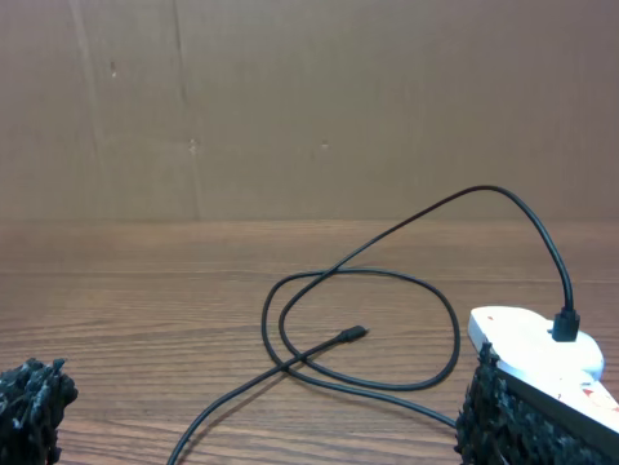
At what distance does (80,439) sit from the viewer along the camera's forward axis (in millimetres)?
287

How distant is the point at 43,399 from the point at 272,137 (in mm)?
537

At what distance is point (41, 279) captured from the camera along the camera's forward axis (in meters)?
0.484

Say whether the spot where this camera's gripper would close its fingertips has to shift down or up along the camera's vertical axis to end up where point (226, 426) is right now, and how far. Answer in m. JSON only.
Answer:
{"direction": "down", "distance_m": 0.107}

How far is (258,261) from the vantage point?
1.710ft

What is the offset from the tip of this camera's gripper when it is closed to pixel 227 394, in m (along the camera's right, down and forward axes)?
(-0.055, 0.092, 0.229)

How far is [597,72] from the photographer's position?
1.822ft

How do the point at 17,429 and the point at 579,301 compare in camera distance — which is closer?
the point at 17,429

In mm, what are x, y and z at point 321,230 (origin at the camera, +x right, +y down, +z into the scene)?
(16, -3, 602)

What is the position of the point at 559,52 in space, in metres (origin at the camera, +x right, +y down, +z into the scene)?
(0.306, -0.223, 0.546)

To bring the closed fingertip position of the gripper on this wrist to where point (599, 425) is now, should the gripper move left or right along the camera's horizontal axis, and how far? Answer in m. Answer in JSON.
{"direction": "right", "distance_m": 0.055}

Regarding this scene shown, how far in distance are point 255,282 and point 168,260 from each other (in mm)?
132

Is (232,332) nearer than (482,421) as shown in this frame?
No

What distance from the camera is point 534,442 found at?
7.7 cm

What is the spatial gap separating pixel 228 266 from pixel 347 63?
304 mm

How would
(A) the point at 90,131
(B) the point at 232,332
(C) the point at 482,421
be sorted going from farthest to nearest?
(A) the point at 90,131
(B) the point at 232,332
(C) the point at 482,421

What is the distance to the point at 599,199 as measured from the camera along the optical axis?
0.624m

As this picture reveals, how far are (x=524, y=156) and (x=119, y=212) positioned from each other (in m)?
0.599

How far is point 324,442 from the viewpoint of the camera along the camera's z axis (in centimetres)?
29.3

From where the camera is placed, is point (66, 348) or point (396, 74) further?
point (396, 74)

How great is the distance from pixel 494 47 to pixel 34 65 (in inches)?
24.32

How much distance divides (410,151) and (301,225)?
184mm

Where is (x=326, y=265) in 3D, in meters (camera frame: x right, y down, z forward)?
(0.019, 0.039, 0.510)

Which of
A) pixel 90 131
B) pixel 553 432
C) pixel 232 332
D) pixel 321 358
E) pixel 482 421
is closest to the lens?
pixel 553 432

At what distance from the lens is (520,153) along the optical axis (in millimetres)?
597

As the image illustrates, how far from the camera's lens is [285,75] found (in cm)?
55.7

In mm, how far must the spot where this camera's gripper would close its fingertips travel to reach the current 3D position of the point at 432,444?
245
